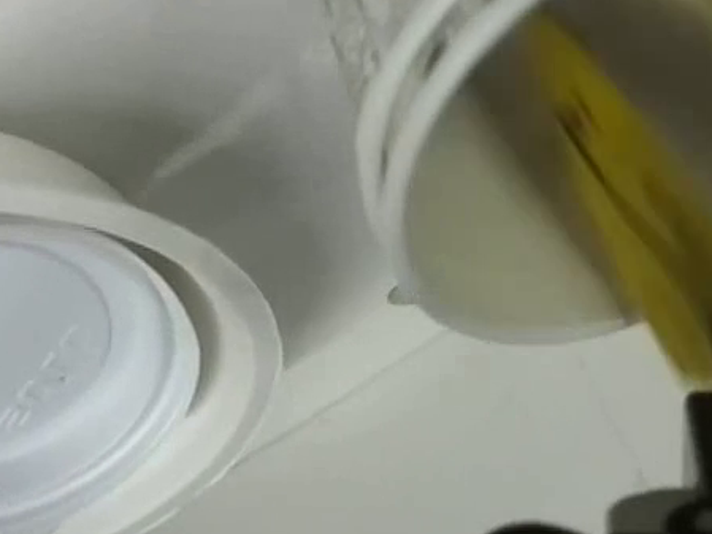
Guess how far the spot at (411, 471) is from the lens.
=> Maybe 0.39 m.
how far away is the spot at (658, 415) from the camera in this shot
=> Depth: 0.36 m.
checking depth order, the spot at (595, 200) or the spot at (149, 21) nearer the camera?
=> Pretty sure it's the spot at (595, 200).
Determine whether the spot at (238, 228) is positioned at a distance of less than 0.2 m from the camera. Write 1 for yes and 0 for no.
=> 0
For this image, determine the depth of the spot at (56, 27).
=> Maybe 0.28 m.
